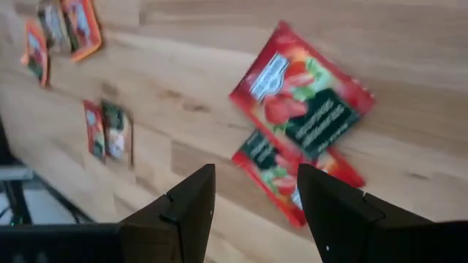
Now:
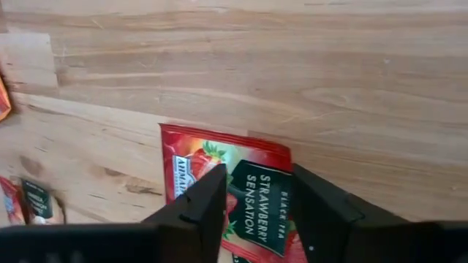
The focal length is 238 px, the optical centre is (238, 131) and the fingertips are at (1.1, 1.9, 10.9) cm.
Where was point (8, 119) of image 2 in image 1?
[98, 52]
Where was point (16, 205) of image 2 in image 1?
[97, 119]
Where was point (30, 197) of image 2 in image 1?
[108, 114]
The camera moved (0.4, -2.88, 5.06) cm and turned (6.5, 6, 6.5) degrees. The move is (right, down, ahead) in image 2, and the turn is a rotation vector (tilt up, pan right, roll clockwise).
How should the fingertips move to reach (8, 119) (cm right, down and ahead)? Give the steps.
Match in image 1: (98, 52)
Lens distortion: small
With the camera's turn undone = (98, 52) rotated by (-6.5, -6, -6.5) degrees = (60, 95)
Parallax in x = 60 - 8 = 52 px
Pixels from centre = 60 - 238 = -178 px
Depth = (focal length × move right - pixels from centre × move ahead) / parallax = (238 × 0.4 - (-178) × 5.06) / 52 = (95.2 - (-900.68)) / 52 = 995.88 / 52 = 19.2 cm
Right of the camera ≈ -18.8 cm
Down from the camera ≈ -1.0 cm
From the fingertips = (right, down, depth) - fingertips = (-18.8, -1.0, 19.2) - (1.1, 1.9, 10.9) = (-19.9, -2.9, 8.3) cm
Would the fingertips close on that exact spot? no
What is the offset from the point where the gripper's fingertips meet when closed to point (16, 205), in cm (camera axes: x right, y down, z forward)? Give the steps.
Match in image 1: (97, 119)
Lens distortion: small
With the camera's turn undone = (97, 119) rotated by (-6.5, -6, -6.5) degrees = (61, 165)
Parallax in x = 61 - 16 = 45 px
Pixels from centre = 61 - 238 = -177 px
Depth = (focal length × move right - pixels from centre × move ahead) / parallax = (238 × 0.4 - (-177) × 5.06) / 45 = (95.2 - (-895.62)) / 45 = 990.82 / 45 = 22.0 cm
Right of the camera ≈ -20.8 cm
Down from the camera ≈ 7.0 cm
From the fingertips = (right, down, depth) - fingertips = (-20.8, 7.0, 22.0) - (1.1, 1.9, 10.9) = (-21.9, 5.1, 11.1) cm
Would the fingertips close on that exact spot? no
